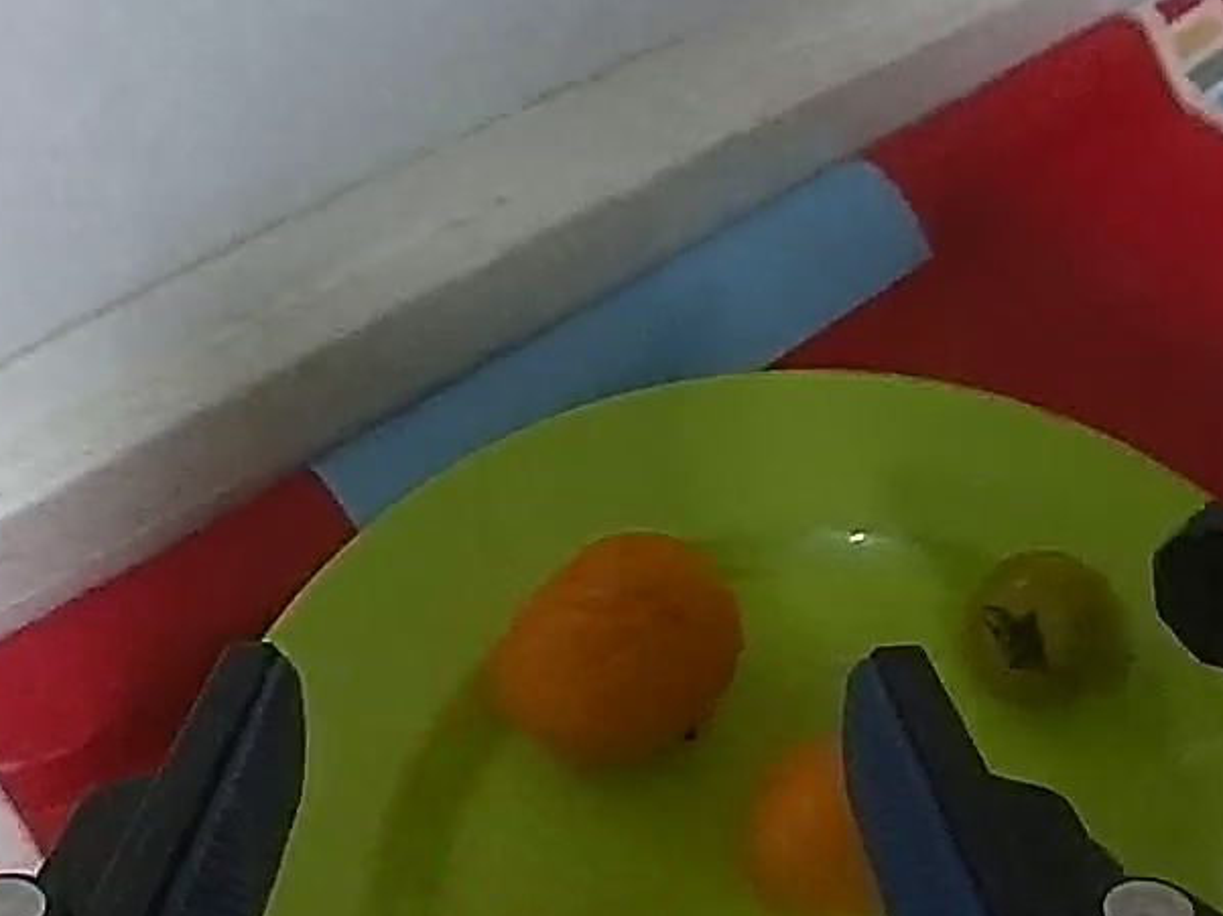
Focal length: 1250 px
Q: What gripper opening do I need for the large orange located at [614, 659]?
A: About 4.1 cm.
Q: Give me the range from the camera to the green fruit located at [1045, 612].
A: About 20.4 cm.
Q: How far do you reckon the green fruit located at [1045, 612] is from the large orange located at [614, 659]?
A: About 7.6 cm.
